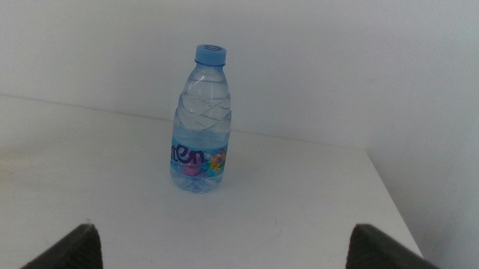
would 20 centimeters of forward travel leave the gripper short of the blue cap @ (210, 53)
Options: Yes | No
Yes
